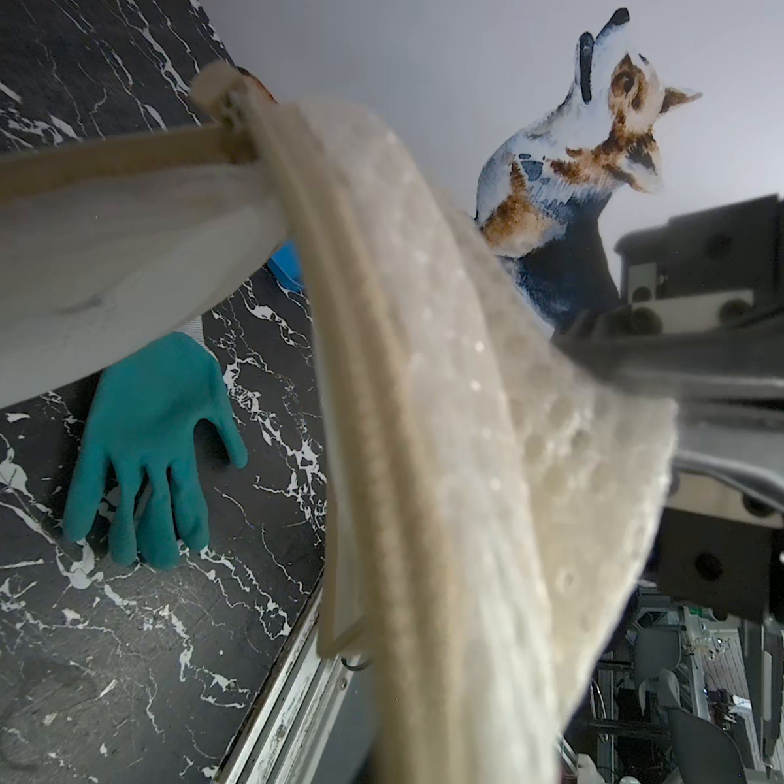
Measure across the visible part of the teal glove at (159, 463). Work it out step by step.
Physical size ≈ 17.4 cm
Endpoints: (129, 564), (196, 342)
Apparent size = √((196 - 129)² + (564 - 342)²) = 232 px
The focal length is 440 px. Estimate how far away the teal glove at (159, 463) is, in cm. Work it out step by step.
Distance from the camera = focal length × physical size / apparent size = 440 × 17.4 / 232 = 33.0 cm
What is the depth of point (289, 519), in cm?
45.5
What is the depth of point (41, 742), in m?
0.269
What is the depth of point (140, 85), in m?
0.412
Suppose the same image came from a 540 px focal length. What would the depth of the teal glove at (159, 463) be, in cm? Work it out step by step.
Distance from the camera = focal length × physical size / apparent size = 540 × 17.4 / 232 = 40.5 cm
